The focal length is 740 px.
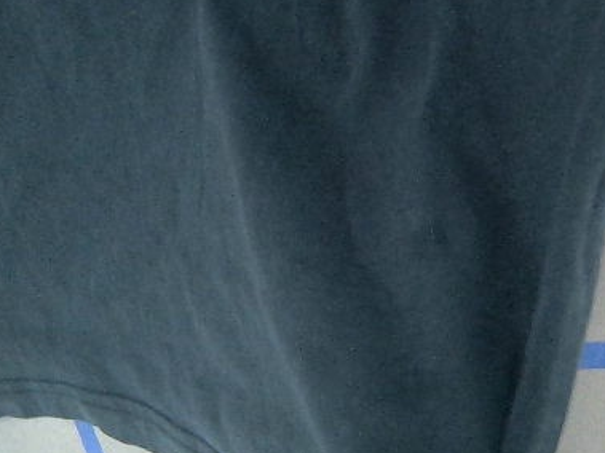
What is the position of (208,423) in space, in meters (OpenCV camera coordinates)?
(-0.037, 0.079, 0.300)

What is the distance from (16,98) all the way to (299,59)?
0.411 feet

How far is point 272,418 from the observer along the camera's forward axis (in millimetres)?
276

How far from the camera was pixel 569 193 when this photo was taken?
0.217m

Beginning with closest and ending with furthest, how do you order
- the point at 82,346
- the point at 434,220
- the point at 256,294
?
the point at 434,220 → the point at 256,294 → the point at 82,346

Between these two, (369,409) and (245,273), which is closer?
(369,409)

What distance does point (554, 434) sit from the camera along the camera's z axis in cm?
24.4

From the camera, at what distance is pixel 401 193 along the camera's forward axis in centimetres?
23.1

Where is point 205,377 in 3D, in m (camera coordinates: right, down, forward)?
(-0.038, 0.059, 0.296)

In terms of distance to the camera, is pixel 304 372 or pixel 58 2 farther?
pixel 58 2

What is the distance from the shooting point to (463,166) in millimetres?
223

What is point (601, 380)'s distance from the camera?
0.241 meters

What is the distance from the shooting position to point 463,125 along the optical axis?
221mm

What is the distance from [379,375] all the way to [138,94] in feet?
0.443

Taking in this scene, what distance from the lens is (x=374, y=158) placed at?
0.233 m

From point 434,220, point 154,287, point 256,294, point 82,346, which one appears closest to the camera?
point 434,220

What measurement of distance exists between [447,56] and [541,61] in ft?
0.092

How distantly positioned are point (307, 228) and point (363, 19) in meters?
0.068

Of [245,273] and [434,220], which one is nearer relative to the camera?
[434,220]

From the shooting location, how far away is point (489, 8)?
21.4 centimetres

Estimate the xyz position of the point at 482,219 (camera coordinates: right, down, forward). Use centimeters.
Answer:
(5.6, -0.2, 22.5)

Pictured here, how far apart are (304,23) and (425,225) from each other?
0.250ft

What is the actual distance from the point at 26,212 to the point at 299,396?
152 millimetres
